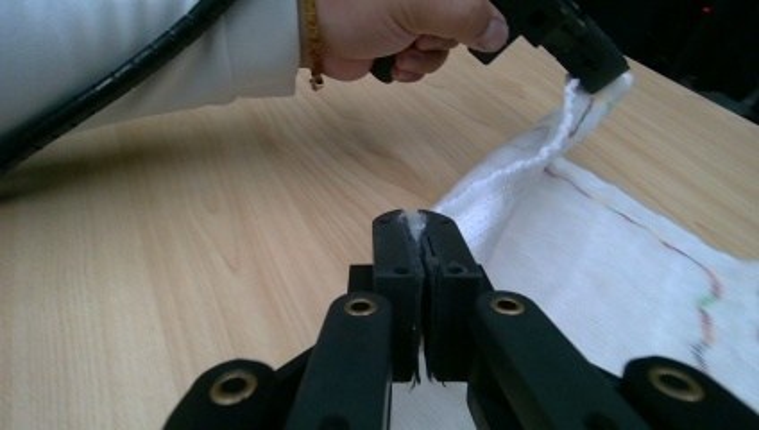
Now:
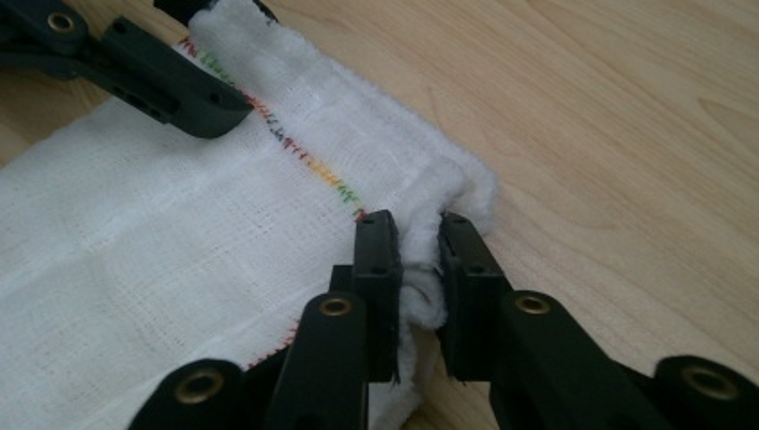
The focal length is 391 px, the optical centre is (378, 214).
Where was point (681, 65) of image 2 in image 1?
out of view
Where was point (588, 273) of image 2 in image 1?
out of view
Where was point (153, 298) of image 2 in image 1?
hidden
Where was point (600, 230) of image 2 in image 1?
out of view
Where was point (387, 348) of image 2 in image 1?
on the gripper
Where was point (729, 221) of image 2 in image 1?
out of view
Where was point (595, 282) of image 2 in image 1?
out of view
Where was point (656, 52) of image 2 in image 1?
out of view
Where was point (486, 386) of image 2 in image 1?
on the gripper
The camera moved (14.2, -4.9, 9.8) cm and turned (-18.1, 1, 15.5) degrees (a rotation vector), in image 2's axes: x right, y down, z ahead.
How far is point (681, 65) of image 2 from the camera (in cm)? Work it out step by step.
Match in image 1: out of view, so can't triangulate
Depth ≈ 14.0 cm
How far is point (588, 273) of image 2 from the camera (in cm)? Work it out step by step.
Match in image 1: out of view, so can't triangulate
Depth ≈ 11.1 cm
